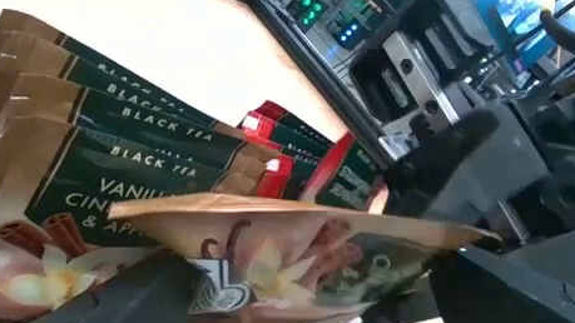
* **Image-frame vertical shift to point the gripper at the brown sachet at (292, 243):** Up
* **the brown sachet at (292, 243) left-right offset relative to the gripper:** 5 millimetres to the left
